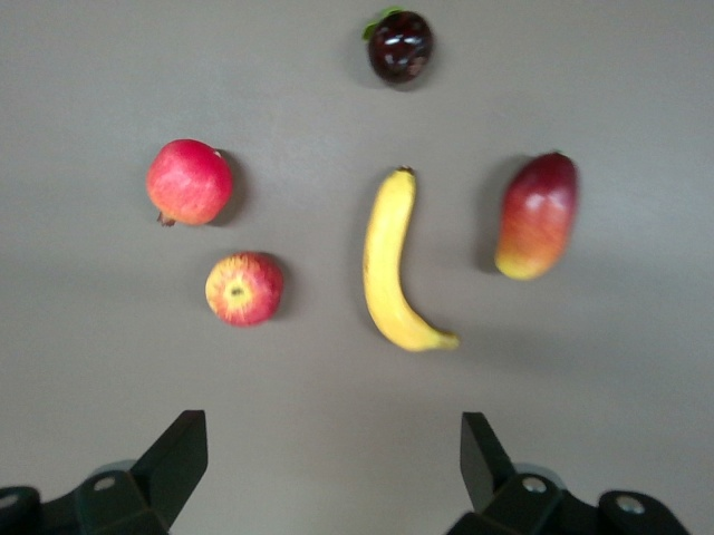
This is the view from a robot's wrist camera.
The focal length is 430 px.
What's the grasp width for the apple? Tell me briefly. The width across the apple works out to 7 cm.
How far do you reckon the apple at pixel [244, 288] is from the banana at pixel [393, 268]? Answer in a sentence. A straight line from the apple to the banana would be 14 cm long.
What depth would a depth sensor at the camera report for the apple? Answer in a sentence. The distance from the camera to the apple is 41 cm.
At what distance from the camera does the banana appear? Tell me briefly. Measured from the camera, the banana is 42 cm away.
